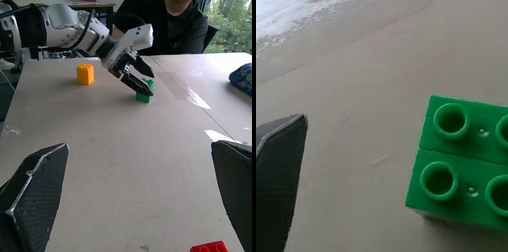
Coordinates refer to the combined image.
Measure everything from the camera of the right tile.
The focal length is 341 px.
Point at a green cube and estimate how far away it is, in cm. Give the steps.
Pixel: (477, 165)
Endpoints: (468, 226), (491, 104)
Span in the image = sqrt((491 - 468)^2 + (226 - 104)^2) = 124 px
Physical span ≈ 3.2 cm
Depth = focal length * physical span / span in the image = 341 * 3.2 / 124 = 8.8 cm
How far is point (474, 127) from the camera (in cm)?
9.1
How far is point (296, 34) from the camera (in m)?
0.146
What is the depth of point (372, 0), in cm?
14.6
